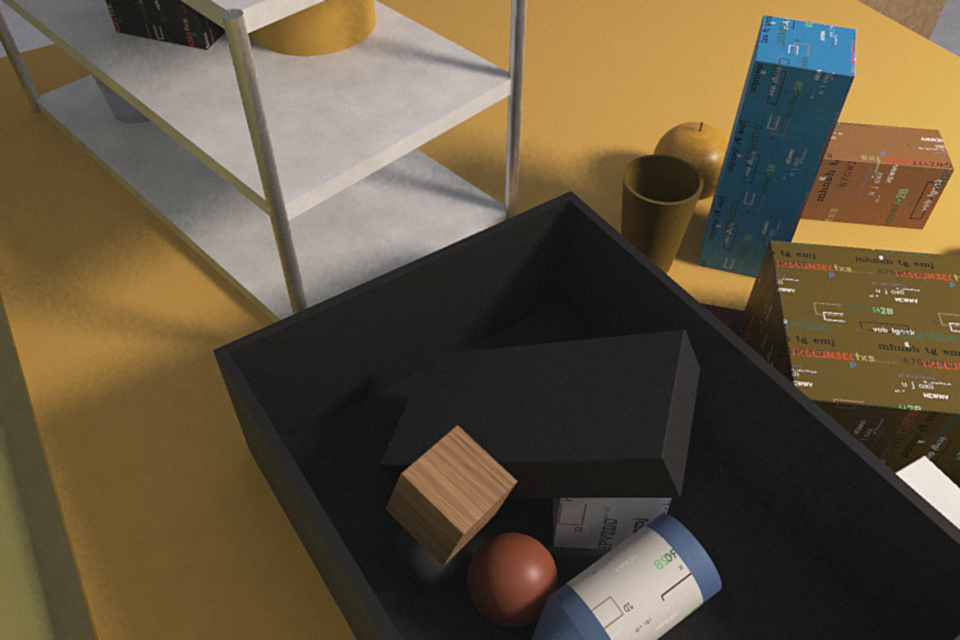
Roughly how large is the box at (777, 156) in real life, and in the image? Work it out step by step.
Real size ~ 22.3 cm
Edges: (745, 275), (814, 23)
Size in pixels = sqrt((814 - 745)**2 + (275 - 23)**2) = 261 px
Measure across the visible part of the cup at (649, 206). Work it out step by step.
Real size ~ 6.1 cm
Edges: (622, 195), (688, 222)
Size in pixels = sqrt((688 - 622)**2 + (222 - 195)**2) = 71 px
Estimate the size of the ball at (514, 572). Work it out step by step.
Real size ~ 5.7 cm
Edges: (487, 618), (535, 539)
Size in pixels = sqrt((535 - 487)**2 + (618 - 539)**2) = 92 px
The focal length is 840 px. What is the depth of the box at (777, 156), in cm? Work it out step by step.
Distance from the camera = focal length * real size / size in pixels = 840 * 22.3 / 261 = 71.8 cm
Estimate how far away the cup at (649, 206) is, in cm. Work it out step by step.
Distance from the camera = focal length * real size / size in pixels = 840 * 6.1 / 71 = 72.2 cm
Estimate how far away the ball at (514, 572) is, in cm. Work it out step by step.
Distance from the camera = focal length * real size / size in pixels = 840 * 5.7 / 92 = 52.0 cm
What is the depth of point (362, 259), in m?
0.77
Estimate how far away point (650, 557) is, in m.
0.50
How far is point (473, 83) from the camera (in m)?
0.70
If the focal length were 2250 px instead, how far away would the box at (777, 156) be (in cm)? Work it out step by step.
Distance from the camera = focal length * real size / size in pixels = 2250 * 22.3 / 261 = 192.2 cm
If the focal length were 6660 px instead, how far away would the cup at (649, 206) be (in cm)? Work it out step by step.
Distance from the camera = focal length * real size / size in pixels = 6660 * 6.1 / 71 = 572.2 cm
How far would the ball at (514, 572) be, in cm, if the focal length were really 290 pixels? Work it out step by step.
Distance from the camera = focal length * real size / size in pixels = 290 * 5.7 / 92 = 18.0 cm
